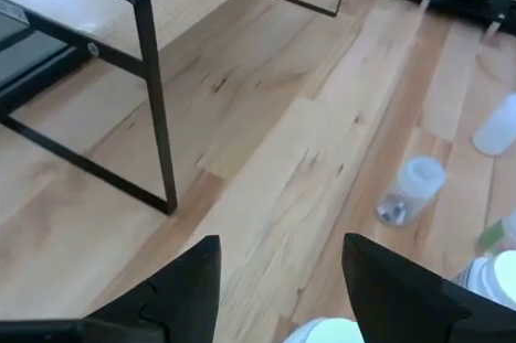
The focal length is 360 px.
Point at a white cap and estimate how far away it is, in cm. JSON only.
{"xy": [420, 175], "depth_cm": 27.6}
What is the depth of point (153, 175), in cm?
32.8
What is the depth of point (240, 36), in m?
0.473
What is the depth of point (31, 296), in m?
0.255
